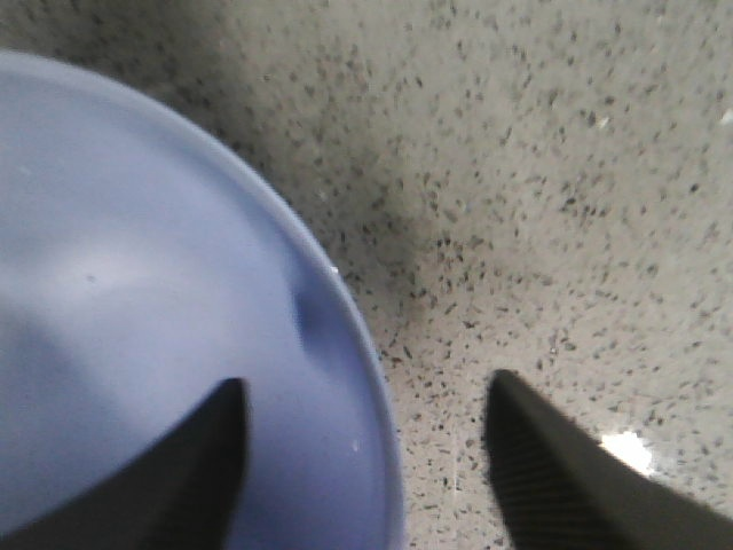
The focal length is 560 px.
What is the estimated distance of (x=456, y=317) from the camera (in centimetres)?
16.2

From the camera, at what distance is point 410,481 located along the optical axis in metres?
0.16

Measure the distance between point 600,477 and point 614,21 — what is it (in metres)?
0.13

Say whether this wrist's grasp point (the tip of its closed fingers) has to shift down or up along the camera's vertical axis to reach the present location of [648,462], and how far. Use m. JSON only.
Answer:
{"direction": "down", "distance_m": 0.025}

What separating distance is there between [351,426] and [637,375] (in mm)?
83

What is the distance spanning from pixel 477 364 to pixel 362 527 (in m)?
0.05

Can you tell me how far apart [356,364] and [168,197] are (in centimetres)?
6.8

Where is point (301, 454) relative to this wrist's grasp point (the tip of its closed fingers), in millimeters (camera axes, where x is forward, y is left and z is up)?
(30, 19, -18)

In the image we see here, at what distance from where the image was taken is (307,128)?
0.16m

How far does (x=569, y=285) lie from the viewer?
0.527 ft

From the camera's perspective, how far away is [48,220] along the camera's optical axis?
0.15 m

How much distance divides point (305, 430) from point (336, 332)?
27mm

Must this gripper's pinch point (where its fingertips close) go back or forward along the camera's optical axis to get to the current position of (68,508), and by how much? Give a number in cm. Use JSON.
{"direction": "back", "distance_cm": 4.7}

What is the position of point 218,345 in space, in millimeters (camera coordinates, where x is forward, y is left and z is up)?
(158, 43, -23)

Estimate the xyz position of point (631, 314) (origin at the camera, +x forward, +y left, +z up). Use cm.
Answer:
(16.0, -7.4, -1.5)

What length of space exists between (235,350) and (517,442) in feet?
0.29

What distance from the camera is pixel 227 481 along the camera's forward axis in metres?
0.10

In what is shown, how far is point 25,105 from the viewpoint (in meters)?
0.13

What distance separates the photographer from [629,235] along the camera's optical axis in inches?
6.28

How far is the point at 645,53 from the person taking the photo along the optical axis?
158 millimetres

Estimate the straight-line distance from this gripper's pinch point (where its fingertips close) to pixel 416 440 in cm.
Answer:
5.2

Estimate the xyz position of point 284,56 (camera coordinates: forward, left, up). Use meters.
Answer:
(0.162, 0.025, 0.059)
